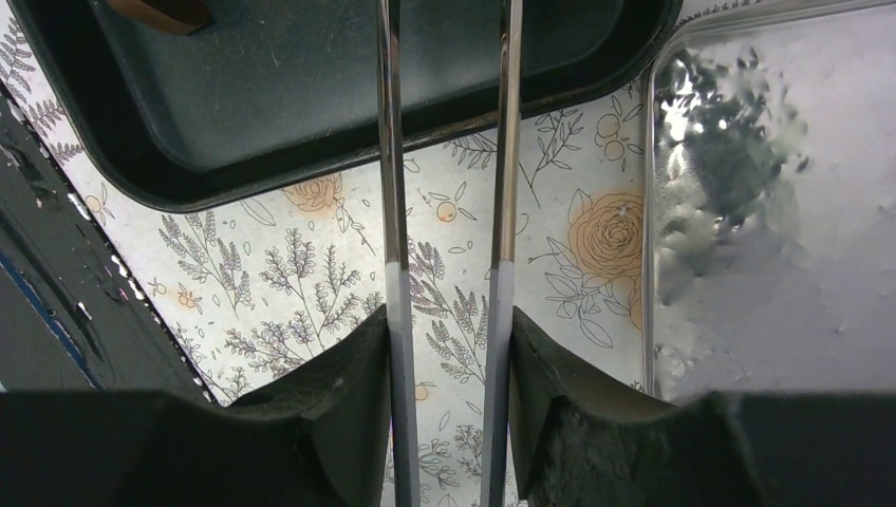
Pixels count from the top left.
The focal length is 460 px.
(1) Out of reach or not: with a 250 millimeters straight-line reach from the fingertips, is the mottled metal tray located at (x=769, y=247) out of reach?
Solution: nope
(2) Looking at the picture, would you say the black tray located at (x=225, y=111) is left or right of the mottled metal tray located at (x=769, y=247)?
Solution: left
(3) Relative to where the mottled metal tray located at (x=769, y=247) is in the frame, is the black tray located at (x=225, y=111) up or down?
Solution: up
